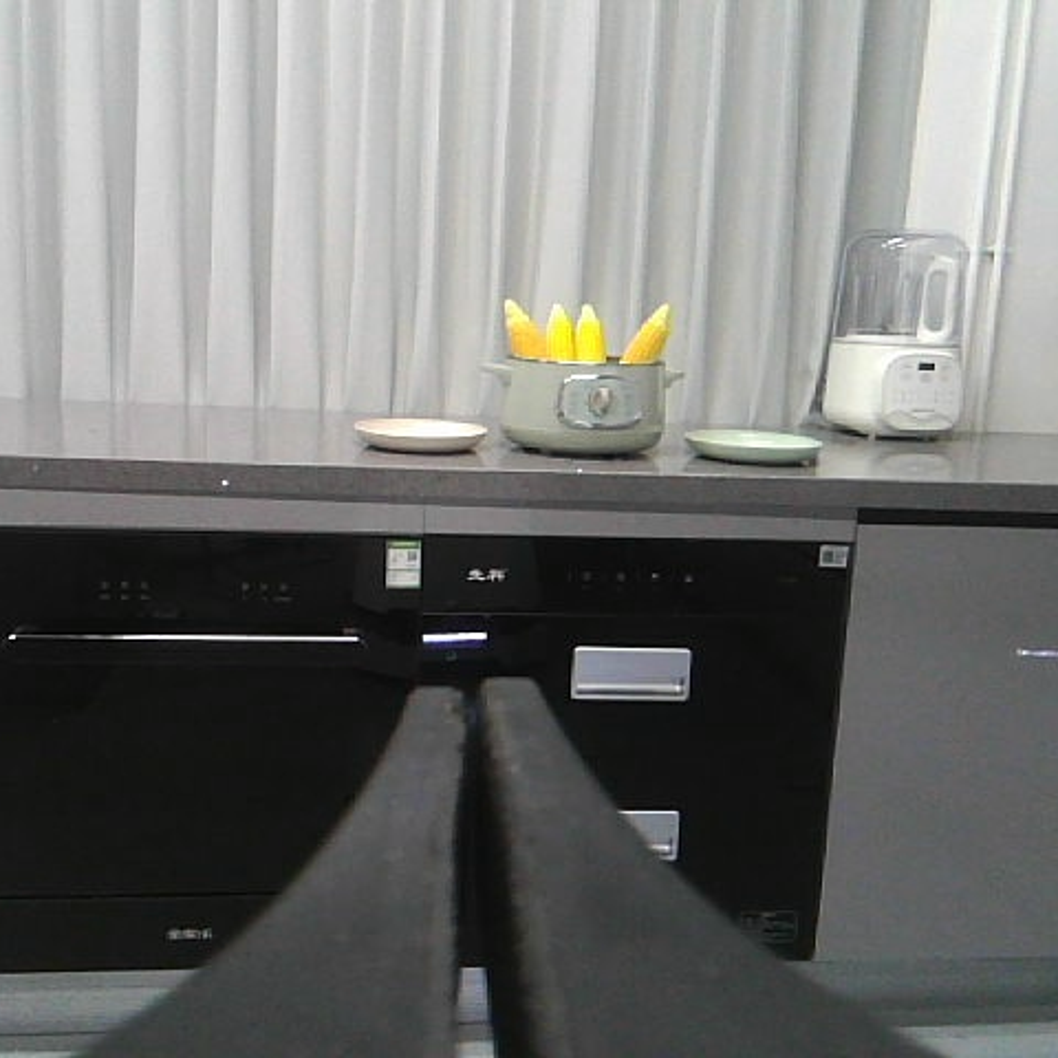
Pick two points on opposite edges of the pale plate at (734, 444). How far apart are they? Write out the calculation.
Physical size ≈ 18.1 cm
Endpoints: (686, 441), (815, 451)
Size in the image = √((815 - 686)² + (451 - 441)²) = 129 px
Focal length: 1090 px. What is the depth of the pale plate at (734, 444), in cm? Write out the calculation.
Distance from the camera = focal length · physical size / size in the image = 1090 · 18.1 / 129 = 152.9 cm
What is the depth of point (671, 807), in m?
1.535
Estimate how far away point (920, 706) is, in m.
1.534
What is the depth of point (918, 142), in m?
2.043
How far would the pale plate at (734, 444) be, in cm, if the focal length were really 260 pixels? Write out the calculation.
Distance from the camera = focal length · physical size / size in the image = 260 · 18.1 / 129 = 36.5 cm
